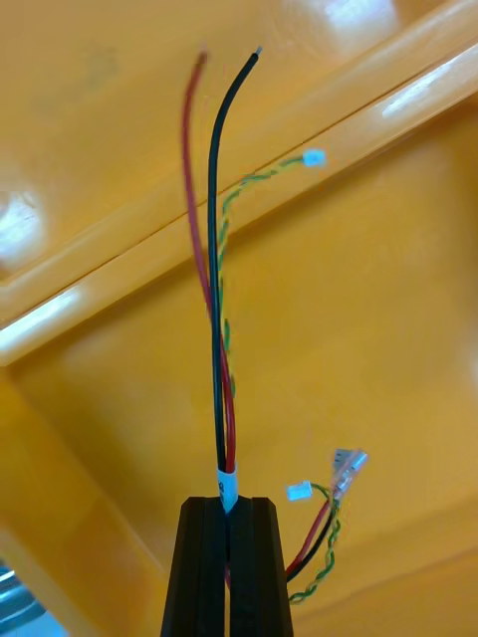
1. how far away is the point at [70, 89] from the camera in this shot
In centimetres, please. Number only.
19.6
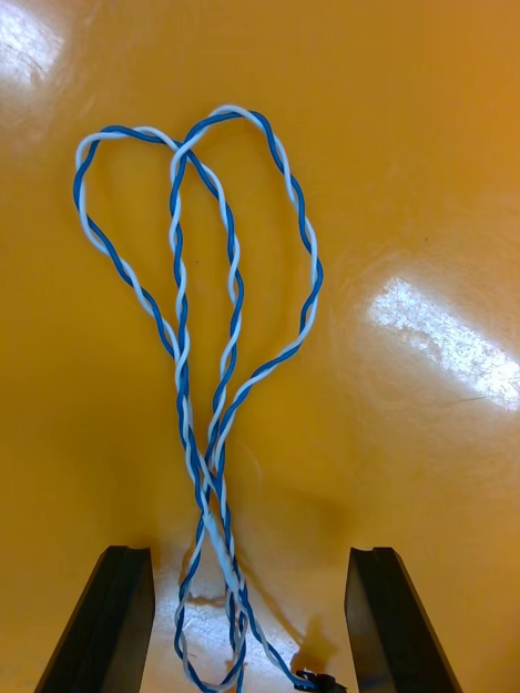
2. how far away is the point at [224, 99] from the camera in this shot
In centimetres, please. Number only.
8.5
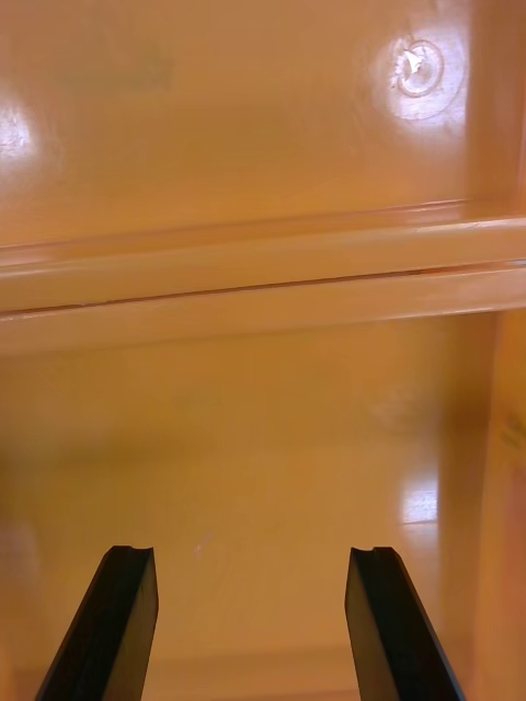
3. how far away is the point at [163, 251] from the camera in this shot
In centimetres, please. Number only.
14.0
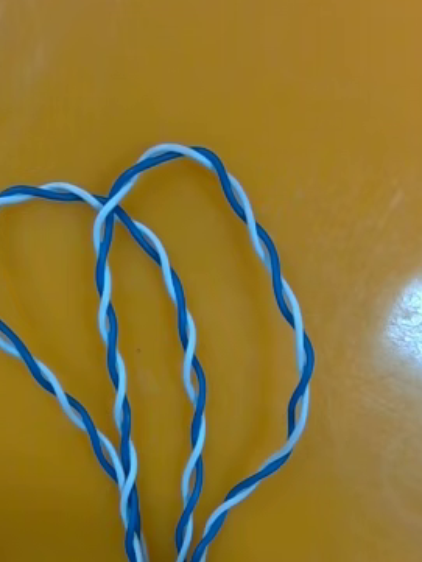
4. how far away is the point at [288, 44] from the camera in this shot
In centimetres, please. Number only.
9.5
